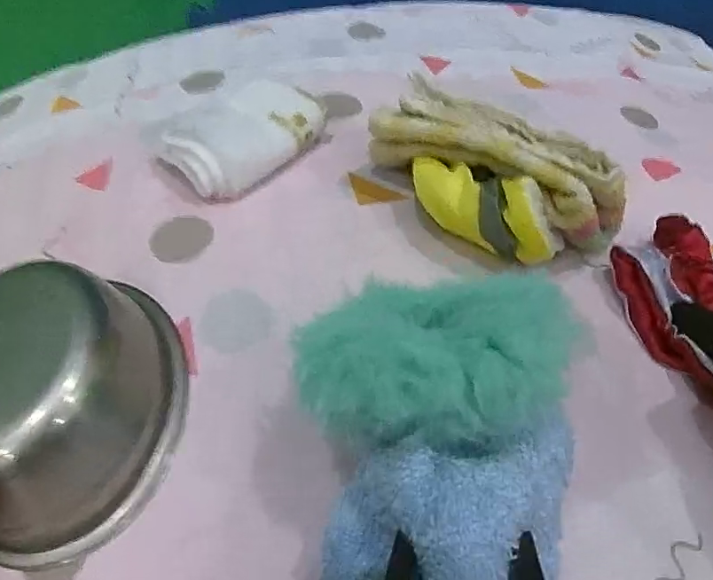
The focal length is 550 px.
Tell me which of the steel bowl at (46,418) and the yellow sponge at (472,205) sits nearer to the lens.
Looks like the steel bowl.
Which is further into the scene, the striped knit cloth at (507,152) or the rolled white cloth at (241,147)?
The rolled white cloth, I'd say.
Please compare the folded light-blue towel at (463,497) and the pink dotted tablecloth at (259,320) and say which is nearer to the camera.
The folded light-blue towel is nearer the lens.
